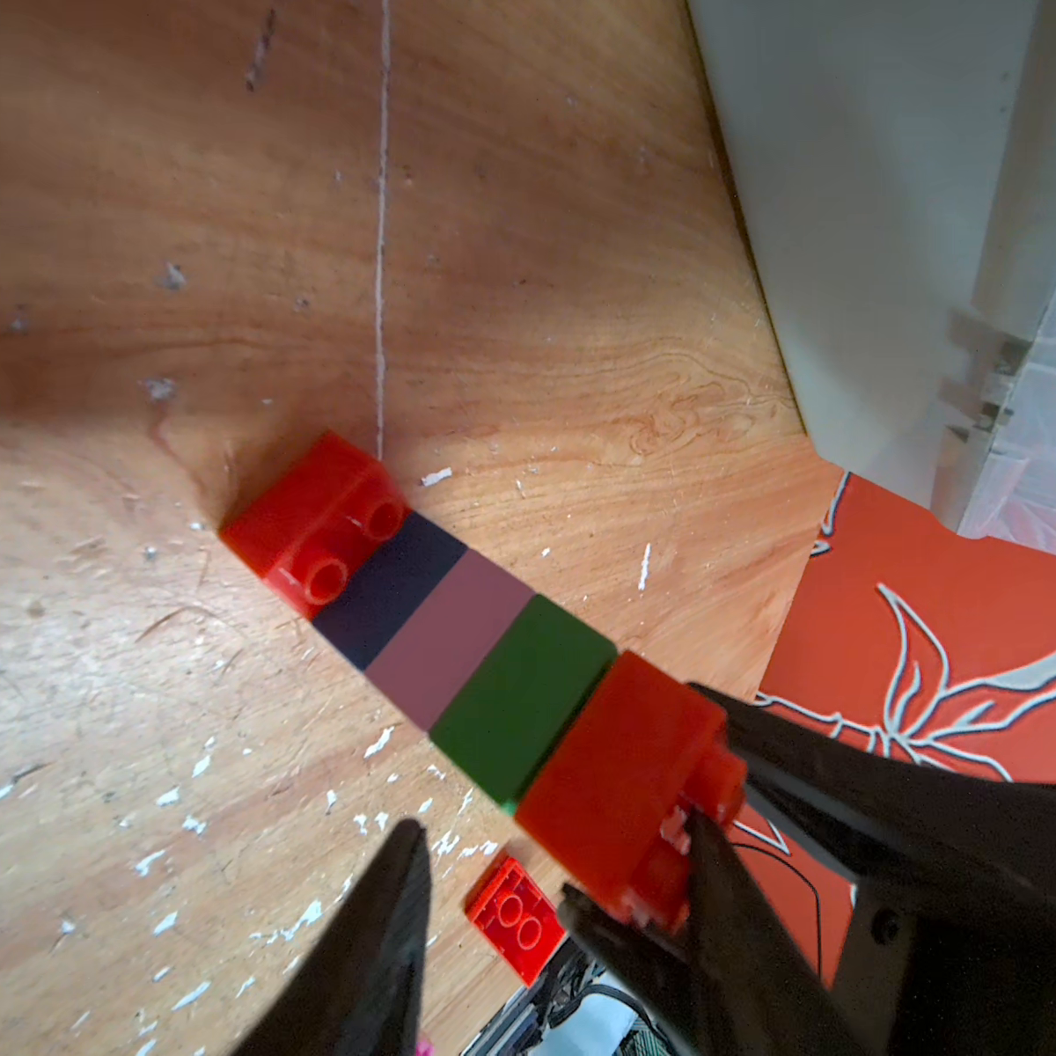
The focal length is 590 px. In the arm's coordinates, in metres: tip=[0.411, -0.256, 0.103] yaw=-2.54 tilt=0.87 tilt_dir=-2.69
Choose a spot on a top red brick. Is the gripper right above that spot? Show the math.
Top red brick: pixel (613, 777)
Going straight down, the gripper lands at: (530, 832)
Offset right in the image ≈ 0.011 m
Offset up in the image ≈ 0.009 m
Image right, in the arm's axes = (cos(yaw), sin(yaw)) = (cos(-2.54), sin(-2.54)) = (-0.824, -0.566)
Image up, in the arm's axes = (-sin(yaw), cos(yaw)) = (0.566, -0.824)
Move = offset right * image right + offset up * image up = 0.011 * (-0.824, -0.566) + 0.009 * (0.566, -0.824) = (-0.004, -0.014) m
Target = tip + move = (0.411, -0.256) + (-0.004, -0.014) = (0.407, -0.270) m
Length of the move = sqrt((-0.004)^2 + (-0.014)^2) = 0.015 m
Lined up (within 0.02 m)? 0.015 < 0.02, so yes
